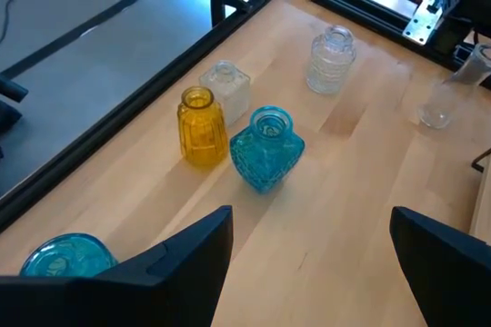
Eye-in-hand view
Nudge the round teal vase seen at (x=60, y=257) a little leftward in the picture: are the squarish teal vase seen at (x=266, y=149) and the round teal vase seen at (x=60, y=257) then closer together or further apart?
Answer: Further apart
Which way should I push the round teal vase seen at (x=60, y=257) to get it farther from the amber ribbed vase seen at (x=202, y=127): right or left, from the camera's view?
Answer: Left
